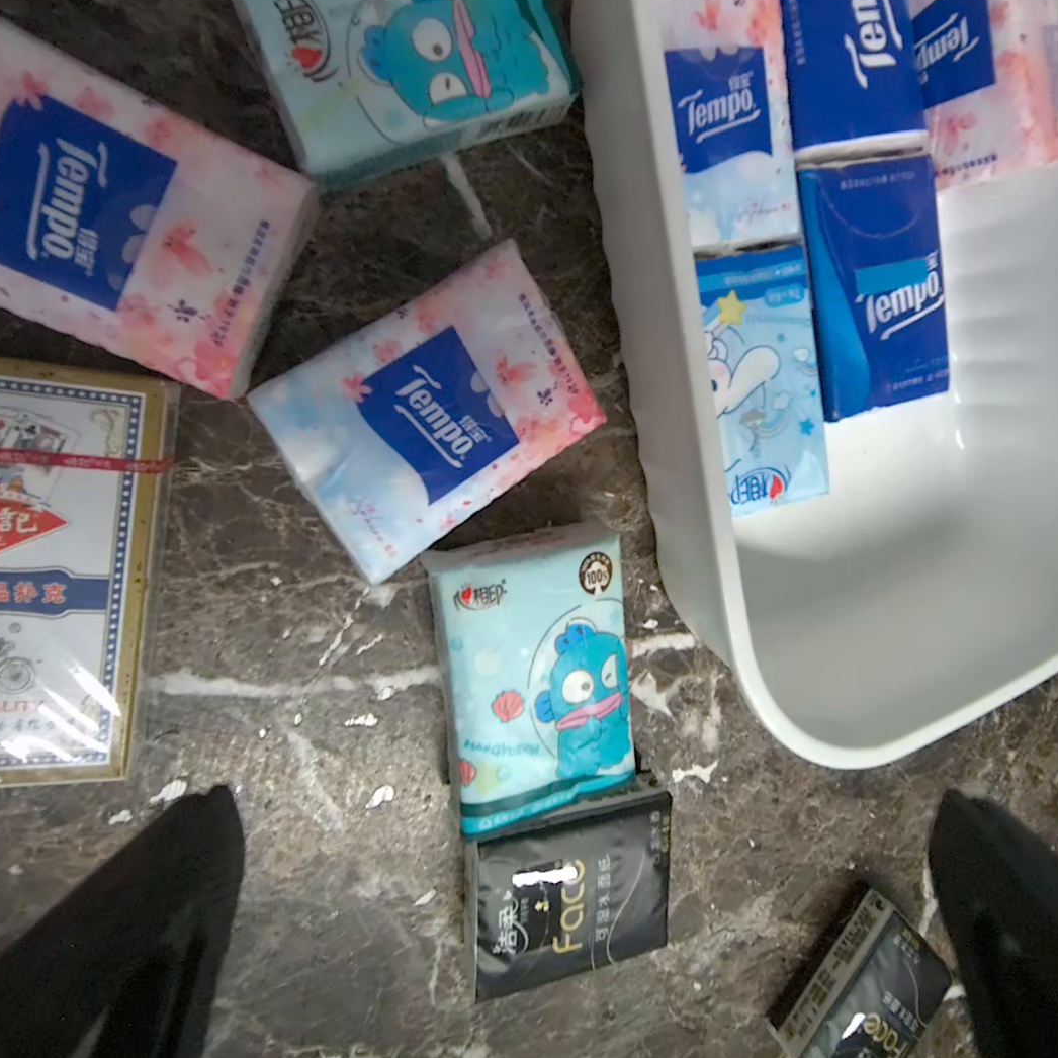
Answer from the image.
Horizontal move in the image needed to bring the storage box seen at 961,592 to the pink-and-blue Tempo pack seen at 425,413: left.
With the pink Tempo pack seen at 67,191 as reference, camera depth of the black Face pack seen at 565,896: farther.
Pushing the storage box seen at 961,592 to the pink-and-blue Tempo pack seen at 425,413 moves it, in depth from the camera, closer
